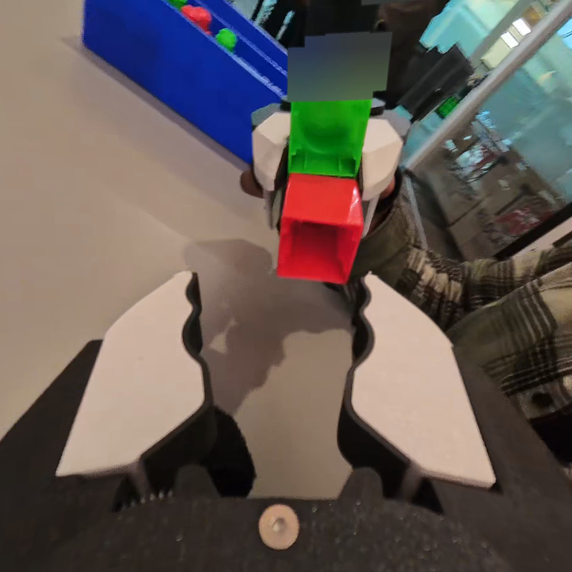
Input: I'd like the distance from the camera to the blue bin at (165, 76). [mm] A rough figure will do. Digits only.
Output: 420
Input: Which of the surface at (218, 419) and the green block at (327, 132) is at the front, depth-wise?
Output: green block at (327, 132)
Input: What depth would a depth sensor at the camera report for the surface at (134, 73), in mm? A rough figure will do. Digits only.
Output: 427
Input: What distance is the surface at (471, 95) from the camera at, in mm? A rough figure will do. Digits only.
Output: 3618
